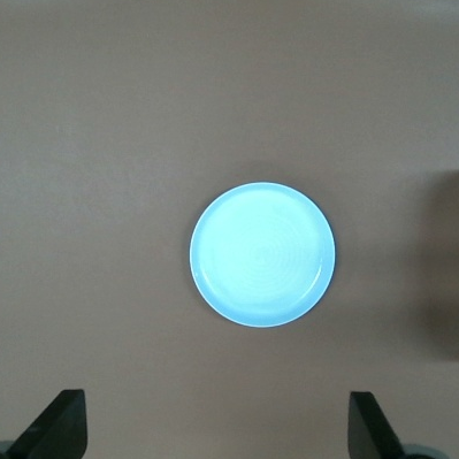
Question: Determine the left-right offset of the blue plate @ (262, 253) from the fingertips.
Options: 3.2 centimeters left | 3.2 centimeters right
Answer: 3.2 centimeters right

